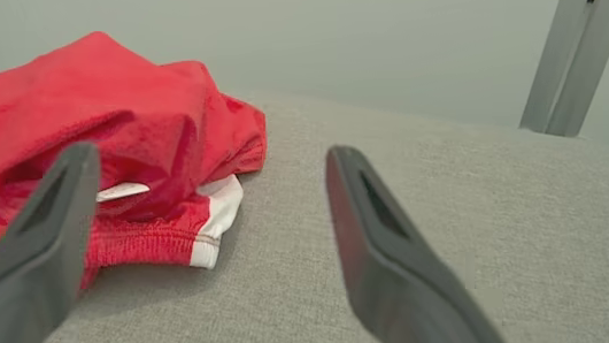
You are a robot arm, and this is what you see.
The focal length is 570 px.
[request] The spot at pixel (561,14) — depth (centimetres)? Tell me briefly.
[reply] 76.1cm.
[request] From this vantage point, how far off is the spot at pixel (513,56) (centimetres)? Tell me briefly.
[reply] Depth: 79.3cm.
[request] what depth is the spot at pixel (184,128) at
Measure in centimetres. Tell me briefly.
[reply] I'd say 29.1cm.
